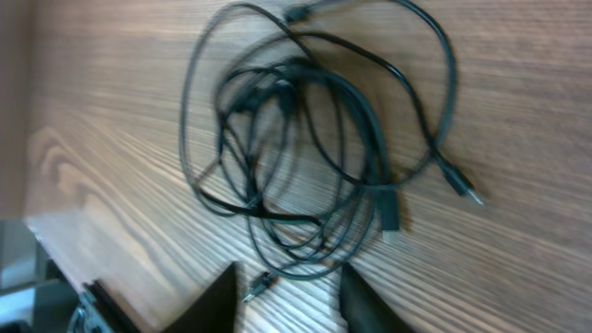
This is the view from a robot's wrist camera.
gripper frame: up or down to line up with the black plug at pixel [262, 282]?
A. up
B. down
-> B
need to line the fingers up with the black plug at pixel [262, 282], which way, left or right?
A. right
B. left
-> B
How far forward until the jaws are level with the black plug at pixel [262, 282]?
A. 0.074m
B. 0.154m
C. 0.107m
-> C
